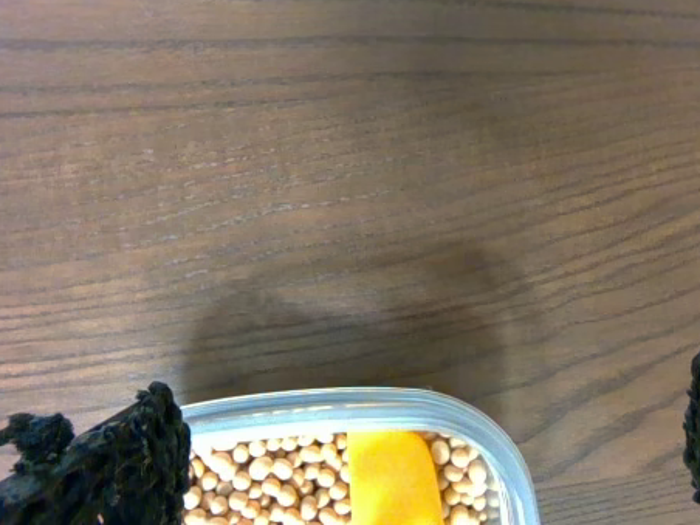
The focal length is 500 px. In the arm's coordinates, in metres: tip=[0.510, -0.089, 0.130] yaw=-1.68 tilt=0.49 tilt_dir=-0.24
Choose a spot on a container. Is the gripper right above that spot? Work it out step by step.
Container: at (341, 409)
Where the gripper would land: (402, 335)
Offset right in the image ≈ -0.021 m
Offset up in the image ≈ -0.015 m
Image right, in the arm's axes = (cos(yaw), sin(yaw)) = (cos(-1.68), sin(-1.68)) = (-0.109, -0.994)
Image up, in the arm's axes = (-sin(yaw), cos(yaw)) = (0.994, -0.109)
Move = offset right · image right + offset up · image up = -0.021 · (-0.109, -0.994) + (-0.015) · (0.994, -0.109) = (-0.013, 0.023) m
Goal = tip + move = (0.510, -0.089) + (-0.013, 0.023) = (0.497, -0.066) m
Length of the move = √((-0.013)² + 0.023²) = 0.026 m
Lined up (within 0.02 m)? 0.026 ≥ 0.02, so no
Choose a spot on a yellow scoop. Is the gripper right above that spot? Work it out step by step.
Yellow scoop: at (392, 471)
Where the gripper would land: (402, 335)
Offset right in the image ≈ -0.004 m
Offset up in the image ≈ -0.038 m
Image right, in the arm's axes = (cos(yaw), sin(yaw)) = (cos(-1.68), sin(-1.68)) = (-0.109, -0.994)
Image up, in the arm's axes = (-sin(yaw), cos(yaw)) = (0.994, -0.109)
Move = offset right · image right + offset up · image up = -0.004 · (-0.109, -0.994) + (-0.038) · (0.994, -0.109) = (-0.037, 0.008) m
Goal = tip + move = (0.510, -0.089) + (-0.037, 0.008) = (0.473, -0.081) m
Length of the move = √((-0.037)² + 0.008²) = 0.038 m
Lined up (within 0.02 m)? 0.038 ≥ 0.02, so no
